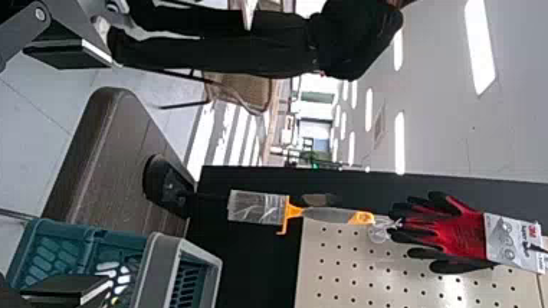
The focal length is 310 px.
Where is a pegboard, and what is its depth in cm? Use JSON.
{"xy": [368, 290], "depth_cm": 53.7}
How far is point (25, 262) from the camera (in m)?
0.298
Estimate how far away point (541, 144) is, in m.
2.100
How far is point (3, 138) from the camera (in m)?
1.049
